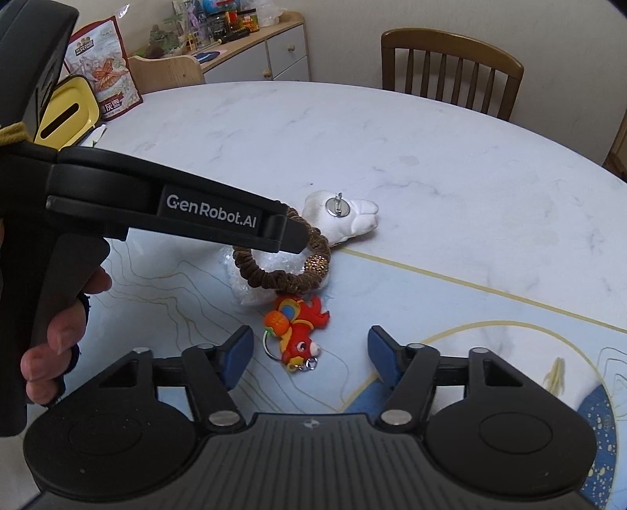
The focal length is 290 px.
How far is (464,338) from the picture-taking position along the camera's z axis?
0.169 meters

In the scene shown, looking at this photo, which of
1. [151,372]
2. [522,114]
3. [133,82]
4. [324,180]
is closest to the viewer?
[151,372]

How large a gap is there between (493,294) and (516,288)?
0.023 meters

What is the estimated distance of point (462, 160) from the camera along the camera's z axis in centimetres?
27.3

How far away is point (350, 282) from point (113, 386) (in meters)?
0.162

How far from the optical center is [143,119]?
16.87 inches

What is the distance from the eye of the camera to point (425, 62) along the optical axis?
72.1cm

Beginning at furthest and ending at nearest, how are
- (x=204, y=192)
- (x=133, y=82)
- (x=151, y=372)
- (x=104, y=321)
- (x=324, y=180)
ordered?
(x=133, y=82) → (x=324, y=180) → (x=104, y=321) → (x=204, y=192) → (x=151, y=372)

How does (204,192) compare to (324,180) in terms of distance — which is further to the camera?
(324,180)

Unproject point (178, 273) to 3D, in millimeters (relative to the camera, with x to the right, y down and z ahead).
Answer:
(-107, 9, 220)

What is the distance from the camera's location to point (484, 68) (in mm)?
644

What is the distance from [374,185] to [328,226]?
0.279 ft

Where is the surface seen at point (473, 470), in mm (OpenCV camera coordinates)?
(29, 38, 37)

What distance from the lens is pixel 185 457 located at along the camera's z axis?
0.137 feet

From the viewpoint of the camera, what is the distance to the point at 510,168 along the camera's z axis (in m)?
0.263

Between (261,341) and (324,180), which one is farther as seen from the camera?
(324,180)

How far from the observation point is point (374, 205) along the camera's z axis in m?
0.219

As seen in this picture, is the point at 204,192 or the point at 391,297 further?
the point at 391,297

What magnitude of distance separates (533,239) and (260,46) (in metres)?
0.785

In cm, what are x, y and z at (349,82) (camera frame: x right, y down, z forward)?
(14.8, -68.1, 95.9)

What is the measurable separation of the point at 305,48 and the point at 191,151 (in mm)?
855

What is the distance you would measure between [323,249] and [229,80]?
0.601m

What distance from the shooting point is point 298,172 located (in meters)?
0.277
